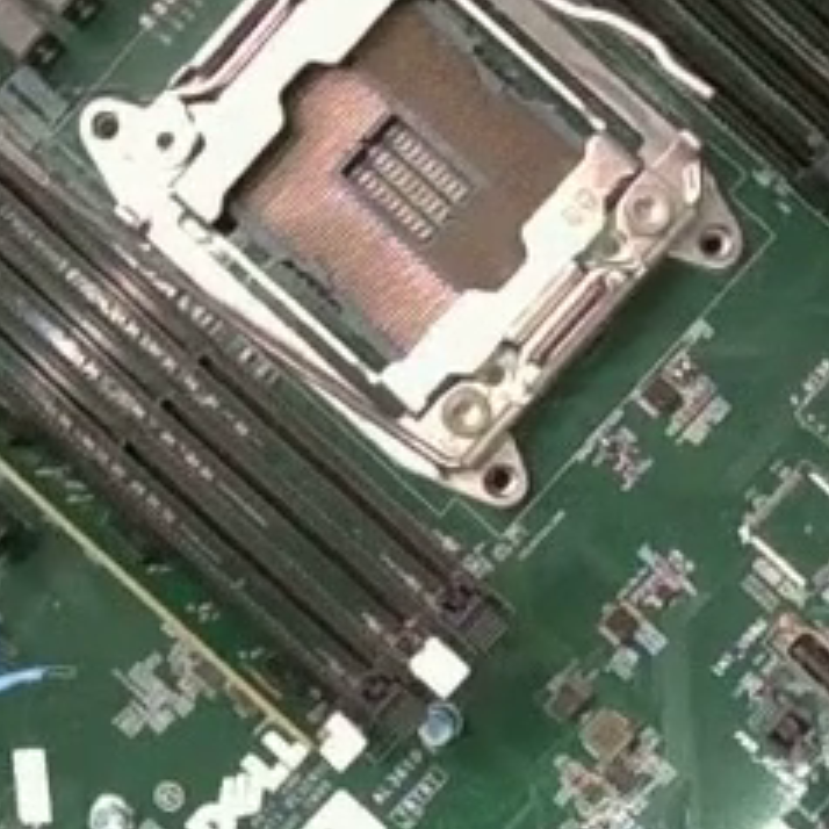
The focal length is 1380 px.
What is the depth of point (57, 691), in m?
0.250
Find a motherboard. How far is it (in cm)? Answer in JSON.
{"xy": [189, 391], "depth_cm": 24.5}
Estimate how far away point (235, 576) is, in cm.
24.7
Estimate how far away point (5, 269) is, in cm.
24.2
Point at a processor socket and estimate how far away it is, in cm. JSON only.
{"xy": [398, 172], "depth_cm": 24.1}
